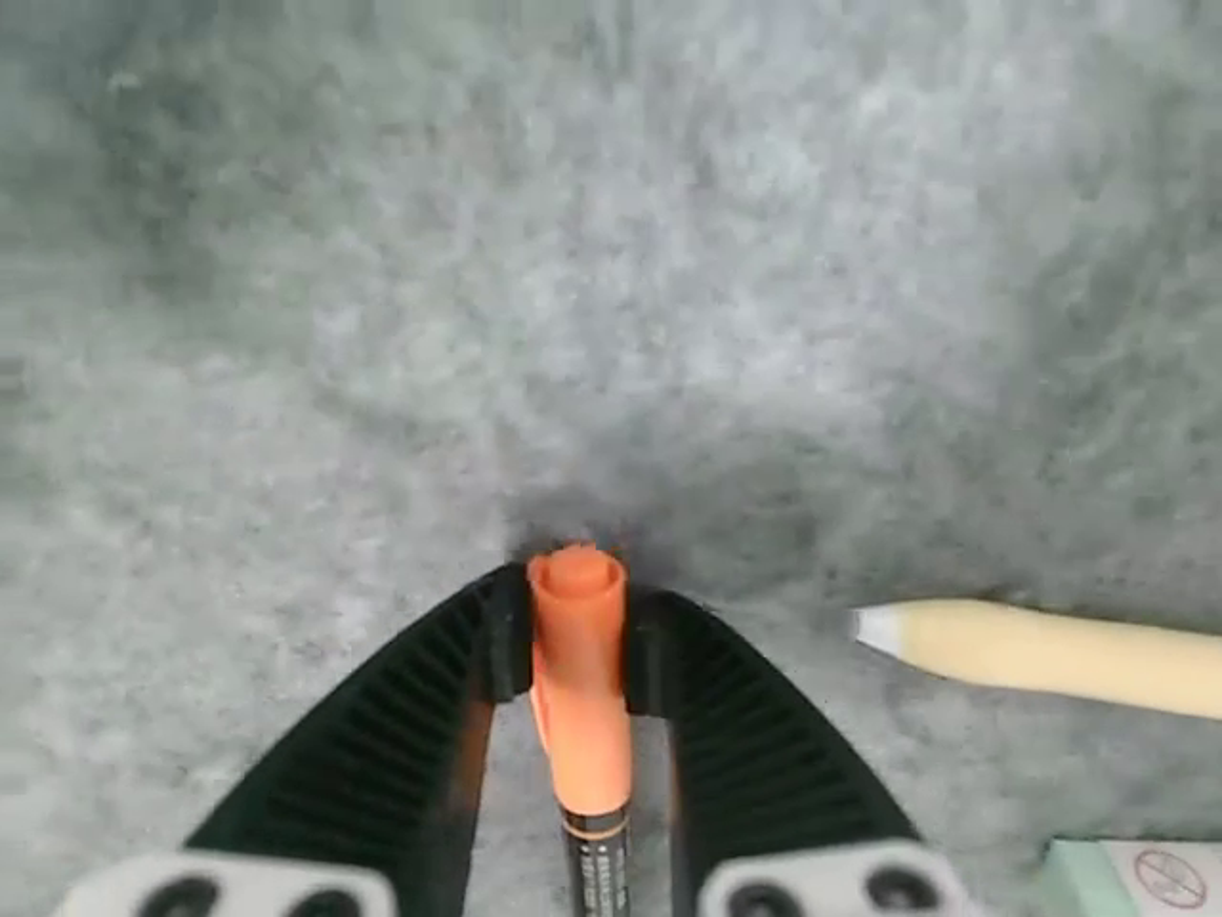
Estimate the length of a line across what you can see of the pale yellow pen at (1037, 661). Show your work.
Real size: about 1.1 cm
Endpoints: (1033, 691), (1044, 611)
Apparent size = sqrt((1044 - 1033)^2 + (691 - 611)^2) = 81 px
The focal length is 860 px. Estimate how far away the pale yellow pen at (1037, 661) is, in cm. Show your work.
Distance from the camera = focal length * real size / apparent size = 860 * 1.1 / 81 = 11.7 cm
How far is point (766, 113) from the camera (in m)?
0.09
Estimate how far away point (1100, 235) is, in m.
0.10
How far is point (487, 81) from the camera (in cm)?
9.2
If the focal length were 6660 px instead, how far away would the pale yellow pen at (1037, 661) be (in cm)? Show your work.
Distance from the camera = focal length * real size / apparent size = 6660 * 1.1 / 81 = 90.4 cm
